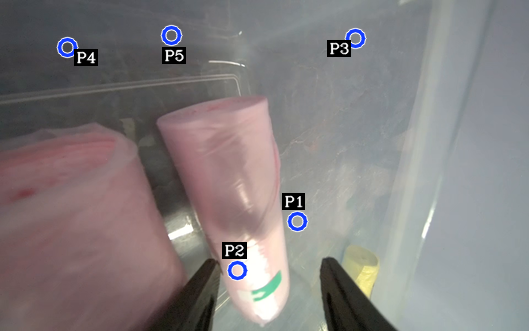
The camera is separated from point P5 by 0.09 m.
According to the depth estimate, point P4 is 0.07 m from the camera.
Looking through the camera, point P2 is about 0.10 m away.
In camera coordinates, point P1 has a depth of 0.19 m.
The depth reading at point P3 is 0.18 m.
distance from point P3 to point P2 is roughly 0.21 m
